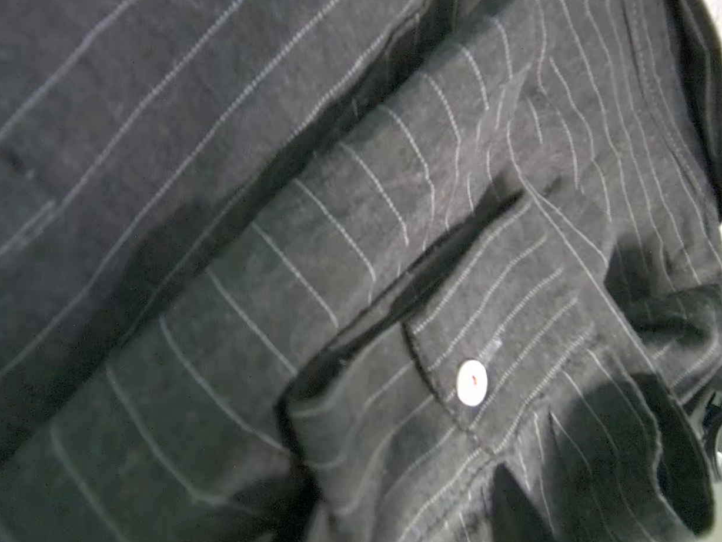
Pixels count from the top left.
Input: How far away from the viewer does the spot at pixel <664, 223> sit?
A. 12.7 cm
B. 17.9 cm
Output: B. 17.9 cm
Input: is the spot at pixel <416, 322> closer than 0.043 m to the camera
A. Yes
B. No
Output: B. No
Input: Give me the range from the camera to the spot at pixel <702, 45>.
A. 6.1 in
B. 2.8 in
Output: A. 6.1 in
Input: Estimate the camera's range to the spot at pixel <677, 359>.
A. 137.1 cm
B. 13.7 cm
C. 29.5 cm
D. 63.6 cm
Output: B. 13.7 cm
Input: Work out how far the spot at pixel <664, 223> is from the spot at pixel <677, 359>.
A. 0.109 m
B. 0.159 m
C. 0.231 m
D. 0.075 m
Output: D. 0.075 m
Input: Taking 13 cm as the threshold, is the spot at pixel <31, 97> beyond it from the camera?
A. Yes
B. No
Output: B. No
